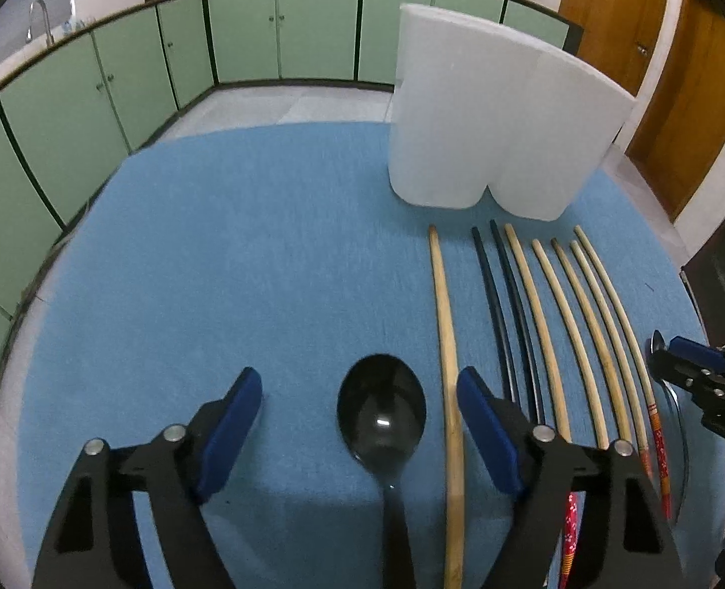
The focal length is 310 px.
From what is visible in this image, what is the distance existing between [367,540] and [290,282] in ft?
0.391

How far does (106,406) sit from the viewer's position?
10.2 centimetres

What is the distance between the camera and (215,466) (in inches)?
2.64

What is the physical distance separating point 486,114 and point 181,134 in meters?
1.608

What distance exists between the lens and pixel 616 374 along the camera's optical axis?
12.3cm

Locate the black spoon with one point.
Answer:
(382,411)

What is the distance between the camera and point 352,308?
0.462 feet

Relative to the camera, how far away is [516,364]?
0.130 metres

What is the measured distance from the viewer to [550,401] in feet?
0.394

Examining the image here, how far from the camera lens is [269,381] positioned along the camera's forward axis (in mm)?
120

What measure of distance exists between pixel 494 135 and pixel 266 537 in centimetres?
21.6

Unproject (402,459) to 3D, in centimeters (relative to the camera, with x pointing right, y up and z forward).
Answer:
(1.4, -5.7, 9.5)

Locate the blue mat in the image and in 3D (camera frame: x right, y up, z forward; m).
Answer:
(237, 266), at (-0.065, 0.014, 0.150)

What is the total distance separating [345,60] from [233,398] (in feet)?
6.062

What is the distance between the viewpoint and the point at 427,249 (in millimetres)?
163

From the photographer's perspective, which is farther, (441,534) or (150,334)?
(150,334)

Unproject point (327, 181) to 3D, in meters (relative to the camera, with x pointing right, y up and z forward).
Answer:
(-0.023, 0.074, 0.191)

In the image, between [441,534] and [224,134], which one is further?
[224,134]

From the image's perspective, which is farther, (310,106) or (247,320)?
(310,106)
